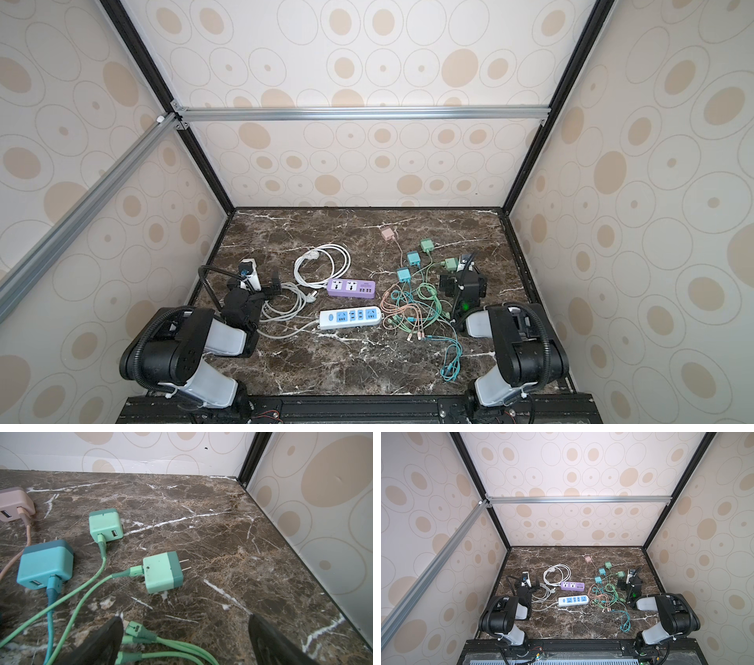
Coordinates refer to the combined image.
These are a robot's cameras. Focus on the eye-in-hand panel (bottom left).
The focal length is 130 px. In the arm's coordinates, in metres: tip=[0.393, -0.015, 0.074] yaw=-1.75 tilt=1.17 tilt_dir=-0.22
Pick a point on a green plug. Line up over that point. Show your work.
Green plug: pixel (161, 573)
Where the gripper would land: (179, 636)
Gap right in the picture ≈ -0.024 m
Gap up in the picture ≈ 0.057 m
Picture right, in the arm's axes = (cos(yaw), sin(yaw)) = (cos(-1.75), sin(-1.75)) = (-0.178, -0.984)
Picture up, in the arm's axes = (-sin(yaw), cos(yaw)) = (0.984, -0.178)
Move = gap right · picture right + gap up · picture up = -0.024 · (-0.178, -0.984) + 0.057 · (0.984, -0.178) = (0.060, 0.013) m
Goal = tip + move = (0.393, -0.015) + (0.060, 0.013) = (0.453, -0.002) m
Length of the move = √(0.060² + 0.013²) = 0.061 m
Already lined up (within 0.02 m)? 0.061 ≥ 0.02, so no
